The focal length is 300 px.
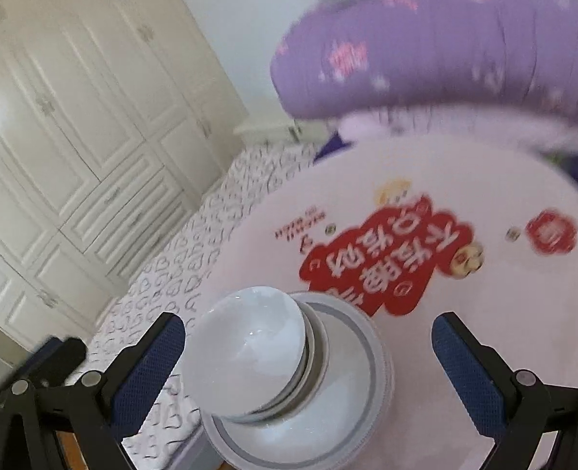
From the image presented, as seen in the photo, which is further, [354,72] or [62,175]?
[62,175]

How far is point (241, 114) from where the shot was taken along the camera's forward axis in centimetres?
212.0

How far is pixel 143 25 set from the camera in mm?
1444

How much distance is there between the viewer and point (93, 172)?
1.499 m

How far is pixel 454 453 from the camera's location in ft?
0.578

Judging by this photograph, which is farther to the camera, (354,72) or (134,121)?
(134,121)

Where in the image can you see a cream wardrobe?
[47, 128]

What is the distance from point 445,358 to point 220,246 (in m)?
1.267

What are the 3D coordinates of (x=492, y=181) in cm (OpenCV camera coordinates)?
(29.3, -7.6, 35.5)

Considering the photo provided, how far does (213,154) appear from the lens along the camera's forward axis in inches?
80.17

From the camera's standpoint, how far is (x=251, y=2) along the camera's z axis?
1.335 meters

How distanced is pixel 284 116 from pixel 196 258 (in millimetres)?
879

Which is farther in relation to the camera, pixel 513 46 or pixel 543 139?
pixel 543 139

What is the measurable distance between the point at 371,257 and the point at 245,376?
0.751 feet

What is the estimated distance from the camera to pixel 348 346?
278 mm

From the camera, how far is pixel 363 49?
23.74 inches

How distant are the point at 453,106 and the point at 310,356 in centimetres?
72.6

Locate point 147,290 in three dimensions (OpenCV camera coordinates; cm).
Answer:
(-70.1, 27.6, 134.1)
